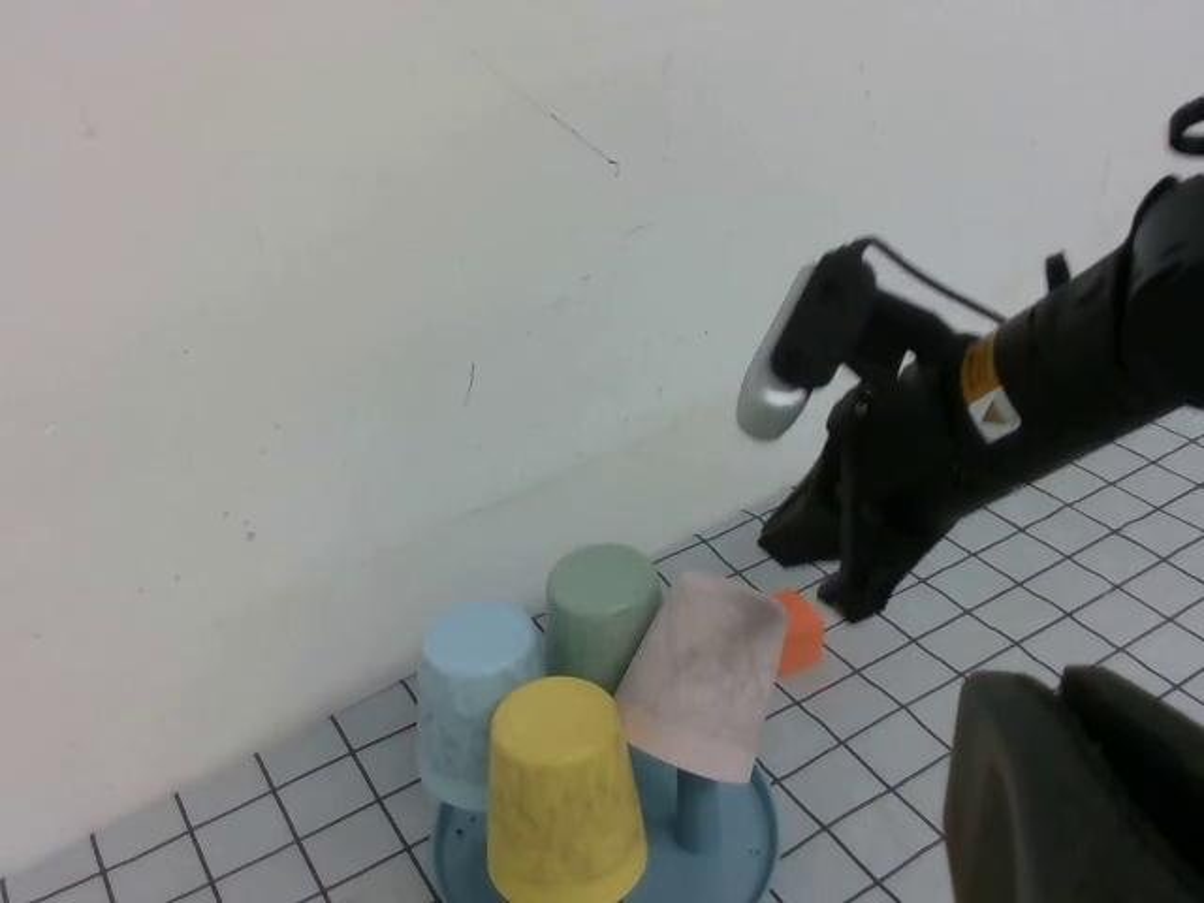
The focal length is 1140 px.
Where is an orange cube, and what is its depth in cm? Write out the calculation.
Position in the image: (804, 634)
Edges: (799, 592), (803, 667)
Size in the image = √((803 - 799)² + (667 - 592)²) = 75 px
True size ≈ 5.1 cm
Depth = focal length · true size / size in the image = 1140 · 5.1 / 75 = 77.5 cm
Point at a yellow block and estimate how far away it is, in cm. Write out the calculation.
Position in the image: (567, 823)
Edges: (490, 790), (636, 790)
Size in the image = 636 - 490 = 146 px
True size ≈ 6.8 cm
Depth = focal length · true size / size in the image = 1140 · 6.8 / 146 = 53.1 cm
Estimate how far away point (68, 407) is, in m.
0.565
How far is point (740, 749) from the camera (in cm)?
55.5
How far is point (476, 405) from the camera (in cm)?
71.0
